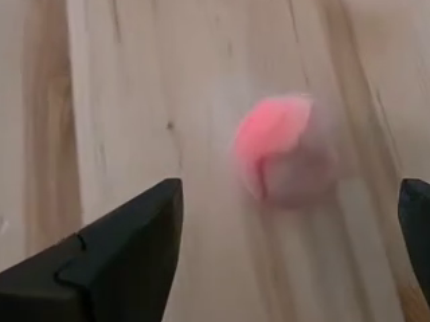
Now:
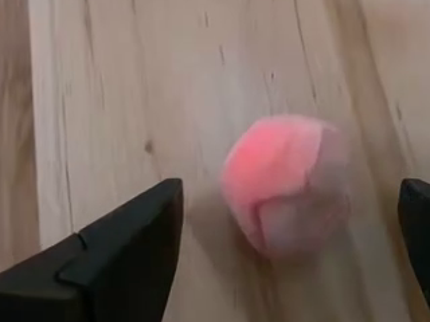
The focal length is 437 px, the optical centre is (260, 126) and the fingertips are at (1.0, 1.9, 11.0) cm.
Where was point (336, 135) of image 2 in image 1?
[324, 109]
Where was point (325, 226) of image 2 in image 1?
[316, 181]
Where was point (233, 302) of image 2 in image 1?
[241, 249]
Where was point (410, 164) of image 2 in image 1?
[389, 141]
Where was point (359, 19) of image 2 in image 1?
[345, 21]
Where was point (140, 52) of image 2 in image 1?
[161, 49]
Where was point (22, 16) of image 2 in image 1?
[62, 21]
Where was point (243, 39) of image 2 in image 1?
[248, 37]
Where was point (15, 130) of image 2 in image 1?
[58, 114]
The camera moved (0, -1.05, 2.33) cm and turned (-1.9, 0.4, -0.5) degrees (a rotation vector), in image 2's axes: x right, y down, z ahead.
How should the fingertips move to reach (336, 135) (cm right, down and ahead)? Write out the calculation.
Same point in image 1: (324, 109)
Lens distortion: small
Corrected for the turn = (324, 109) rotated by (1.9, -0.4, 0.5) degrees = (321, 95)
Parallax in y = 95 - 135 = -40 px
Pixels from centre = 95 - 126 = -31 px
Depth = (focal length × move down - pixels from centre × move ahead) / parallax = (437 × (-1.05) - (-31) × 2.33) / (-40) = (-458.85 - (-72.23)) / (-40) = -386.62 / (-40) = 9.7 cm
Right of the camera = (x - centre x) × depth / focal length = (336 - 260) × 9.7 / 437 = 1.7 cm
Down from the camera = (y - centre y) × depth / focal length = (135 - 126) × 9.7 / 437 = 0.2 cm
Offset = (right, down, depth) - fingertips = (1.7, 0.2, 9.7) - (1.0, 1.9, 11.0) = (0.7, -1.7, -1.3) cm
Between the fingers? no
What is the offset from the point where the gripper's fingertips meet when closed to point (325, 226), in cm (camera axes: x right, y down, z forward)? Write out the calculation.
Same point in image 1: (316, 181)
Lens distortion: small
Corrected for the turn = (316, 181) rotated by (1.9, -0.4, 0.5) degrees = (312, 167)
Parallax in y = 167 - 226 = -59 px
Pixels from centre = 167 - 126 = 41 px
Depth = (focal length × move down - pixels from centre × move ahead) / parallax = (437 × (-1.05) - 41 × 2.33) / (-59) = (-458.85 - 95.53) / (-59) = -554.38 / (-59) = 9.4 cm
Right of the camera = (x - centre x) × depth / focal length = (325 - 260) × 9.4 / 437 = 1.4 cm
Down from the camera = (y - centre y) × depth / focal length = (226 - 126) × 9.4 / 437 = 2.2 cm
Offset = (right, down, depth) - fingertips = (1.4, 2.2, 9.4) - (1.0, 1.9, 11.0) = (0.4, 0.3, -1.6) cm
Between the fingers? yes
